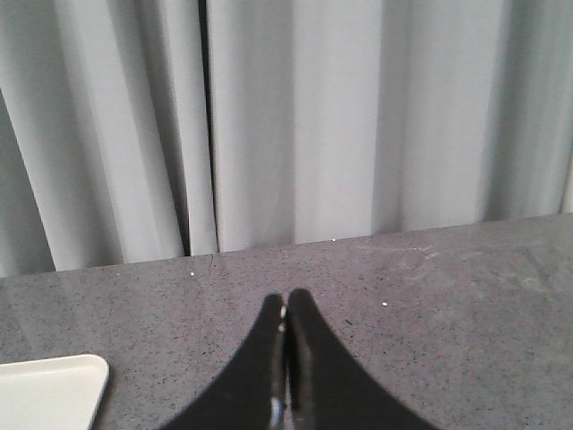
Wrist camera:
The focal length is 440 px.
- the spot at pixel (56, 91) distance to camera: 58.5 cm
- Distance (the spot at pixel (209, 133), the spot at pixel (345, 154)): 19.8 cm
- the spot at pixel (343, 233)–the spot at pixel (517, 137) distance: 30.8 cm
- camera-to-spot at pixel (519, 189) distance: 72.3 cm
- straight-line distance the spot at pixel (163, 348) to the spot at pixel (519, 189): 59.6 cm
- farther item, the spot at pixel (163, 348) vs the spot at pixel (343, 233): the spot at pixel (343, 233)
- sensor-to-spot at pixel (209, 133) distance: 61.4 cm
